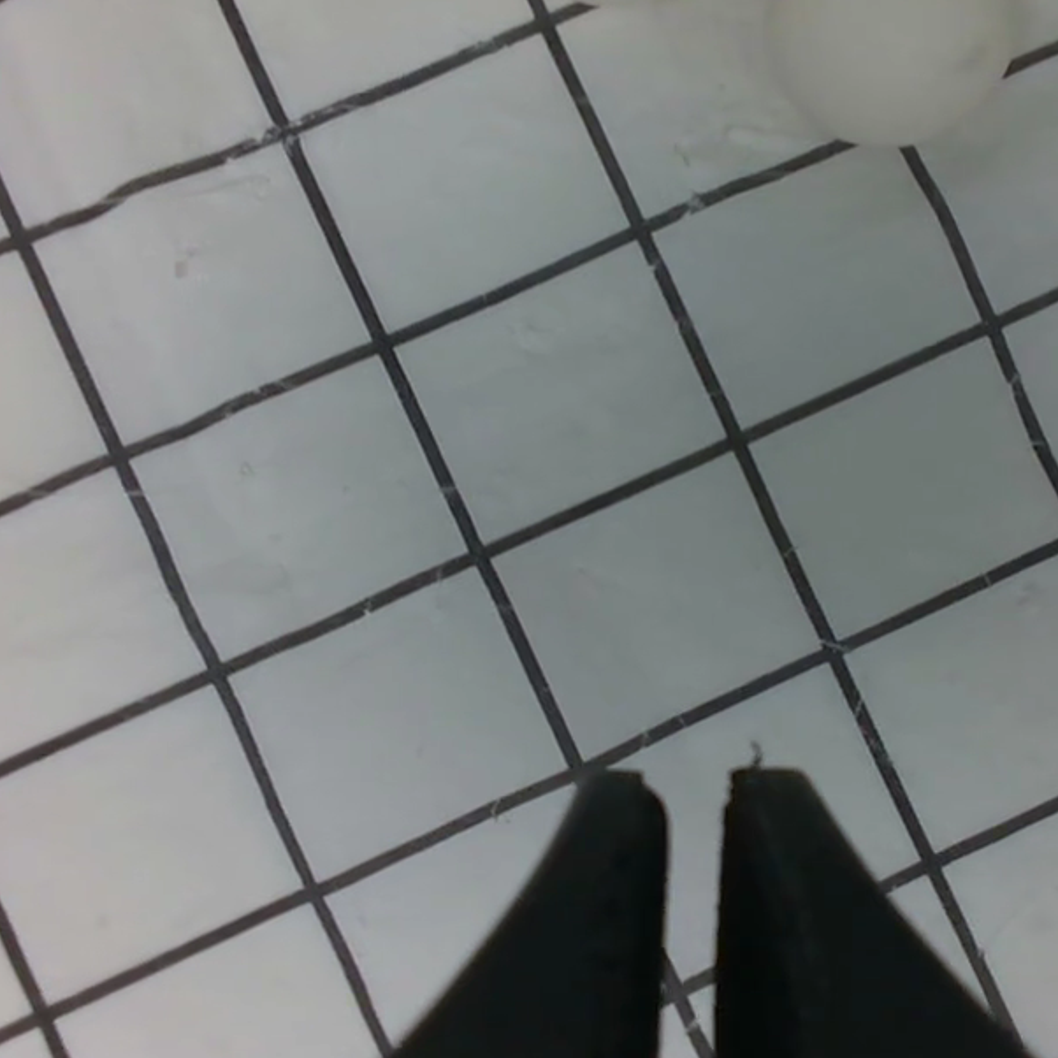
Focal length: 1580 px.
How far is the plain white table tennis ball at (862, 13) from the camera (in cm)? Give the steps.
Real size ≈ 3.8 cm
Edge pixels: (770, 13), (1016, 13)
Apparent size = 1016 - 770 = 246 px
Distance from the camera = focal length * real size / apparent size = 1580 * 3.8 / 246 = 24.4 cm
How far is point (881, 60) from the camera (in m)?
0.24
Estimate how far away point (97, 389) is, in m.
0.26
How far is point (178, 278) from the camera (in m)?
0.26
